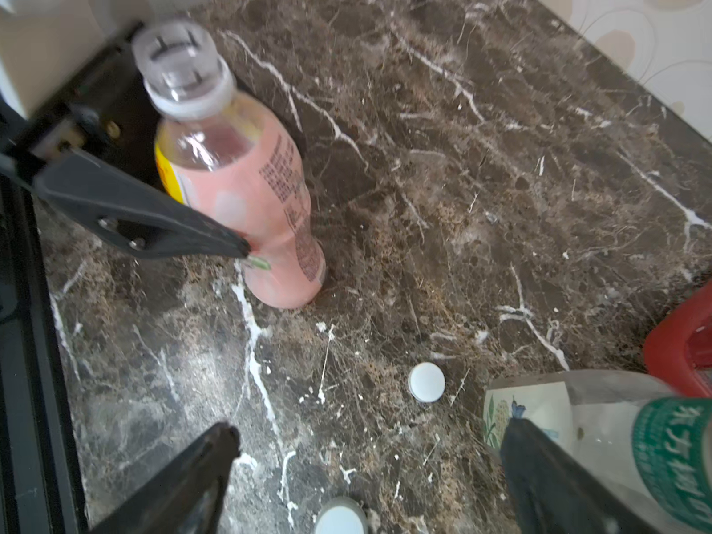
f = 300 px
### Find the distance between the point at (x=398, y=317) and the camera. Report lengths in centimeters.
28.1 centimeters

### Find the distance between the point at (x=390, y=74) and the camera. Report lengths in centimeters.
39.1 centimeters

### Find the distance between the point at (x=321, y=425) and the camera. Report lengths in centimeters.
25.5 centimeters

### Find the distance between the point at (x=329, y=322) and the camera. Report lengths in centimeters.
28.4 centimeters

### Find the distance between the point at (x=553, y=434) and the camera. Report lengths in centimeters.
14.3 centimeters

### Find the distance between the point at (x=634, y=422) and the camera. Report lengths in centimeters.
11.1 centimeters

